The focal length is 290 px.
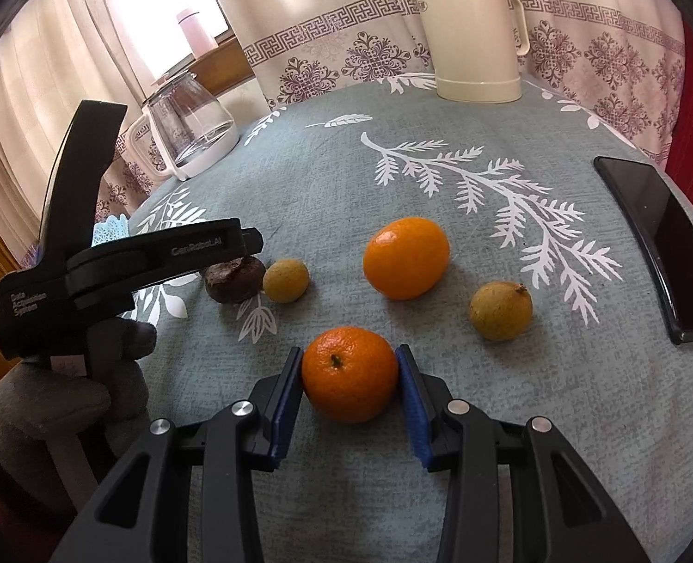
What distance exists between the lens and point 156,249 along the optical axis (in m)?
0.10

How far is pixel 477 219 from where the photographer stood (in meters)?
0.16

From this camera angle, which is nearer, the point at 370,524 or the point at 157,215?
the point at 370,524

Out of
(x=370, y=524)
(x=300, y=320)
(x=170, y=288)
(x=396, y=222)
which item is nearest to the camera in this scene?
(x=370, y=524)

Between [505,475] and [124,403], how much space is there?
166 mm

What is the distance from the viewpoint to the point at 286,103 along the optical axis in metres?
0.51

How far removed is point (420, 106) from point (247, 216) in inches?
9.83

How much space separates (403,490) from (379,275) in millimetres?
95

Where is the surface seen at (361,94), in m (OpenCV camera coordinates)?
(0.024, -0.313, 0.402)

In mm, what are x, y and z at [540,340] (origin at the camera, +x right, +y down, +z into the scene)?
(87, 27, 104)

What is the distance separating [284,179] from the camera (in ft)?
0.91

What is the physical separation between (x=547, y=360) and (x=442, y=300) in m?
0.06

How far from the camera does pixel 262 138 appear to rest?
15.97 inches

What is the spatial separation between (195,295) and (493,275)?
212 mm

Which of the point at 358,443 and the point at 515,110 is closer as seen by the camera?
the point at 358,443

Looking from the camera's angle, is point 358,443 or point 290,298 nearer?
point 358,443

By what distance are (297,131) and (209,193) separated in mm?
151

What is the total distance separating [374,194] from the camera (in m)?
0.21

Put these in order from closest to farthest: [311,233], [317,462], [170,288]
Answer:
[317,462] → [311,233] → [170,288]

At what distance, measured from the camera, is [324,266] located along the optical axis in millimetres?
178

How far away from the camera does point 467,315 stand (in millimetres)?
127

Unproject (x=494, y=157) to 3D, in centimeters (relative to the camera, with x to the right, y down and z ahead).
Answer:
(12.0, -10.1, 19.3)

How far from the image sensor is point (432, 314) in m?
0.13
